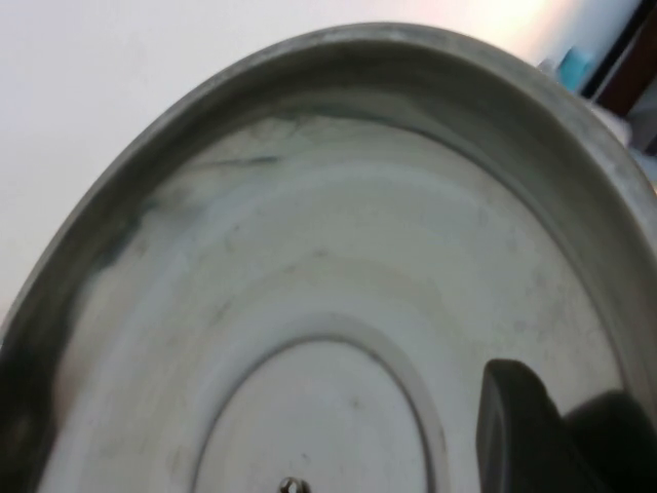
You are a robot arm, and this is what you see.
the depth at the surface at [39, 173] in centimetres?
=> 40 centimeters.
The surface at [174, 23] is it farther from camera than the surface at [511, 425]? Write 1 for yes and 0 for no.
=> 1
The surface at [639, 472] is how far from the camera in centimetres?
=> 10 centimeters.
Along the optical axis, what's the offset from the surface at [493, 395] to the surface at [38, 168] in centimetres?
=> 29 centimeters.
The surface at [623, 463] — depth in centimetres?
=> 10 centimeters.
